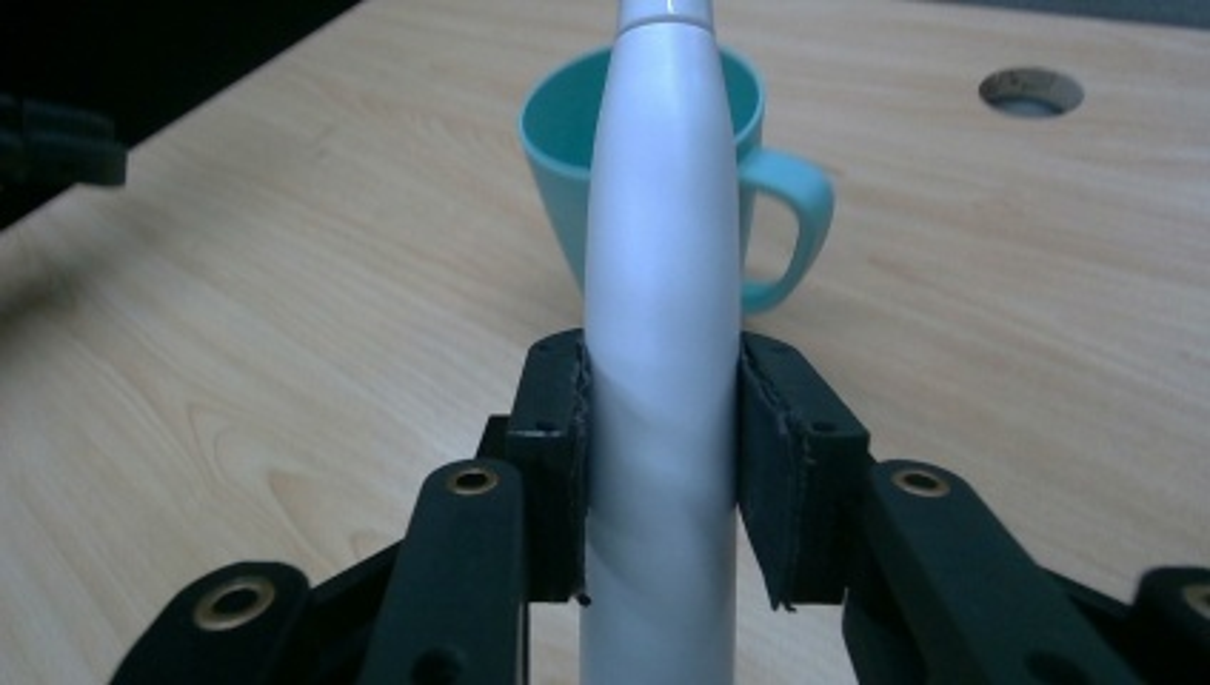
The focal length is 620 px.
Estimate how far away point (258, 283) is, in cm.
35.1
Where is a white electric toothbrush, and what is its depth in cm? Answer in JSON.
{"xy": [660, 372], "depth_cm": 9.0}
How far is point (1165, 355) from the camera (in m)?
0.23
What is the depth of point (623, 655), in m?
0.09
